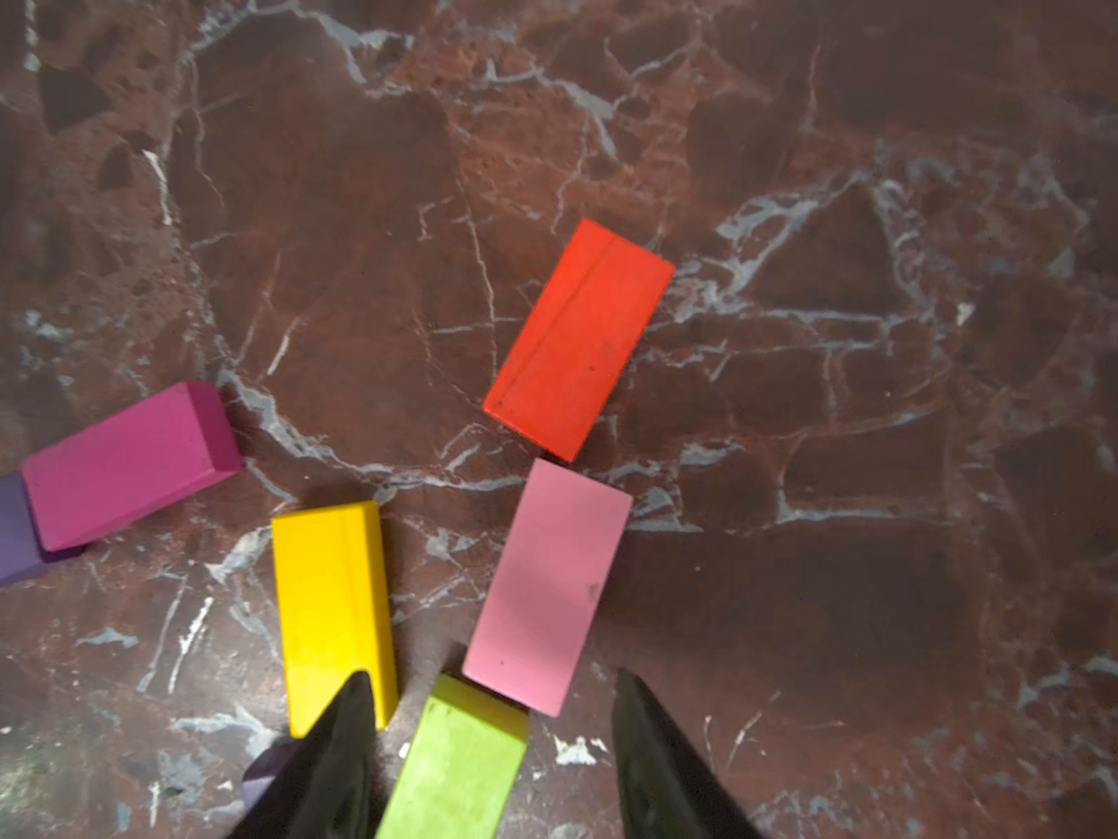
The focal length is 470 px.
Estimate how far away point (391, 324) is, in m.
0.154
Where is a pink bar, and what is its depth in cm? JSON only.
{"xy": [550, 580], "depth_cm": 13.0}
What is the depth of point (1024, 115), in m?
0.140
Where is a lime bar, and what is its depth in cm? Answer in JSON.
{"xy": [458, 756], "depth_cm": 13.1}
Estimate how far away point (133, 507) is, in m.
0.144
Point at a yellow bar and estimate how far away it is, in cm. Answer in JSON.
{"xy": [335, 610], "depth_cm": 13.7}
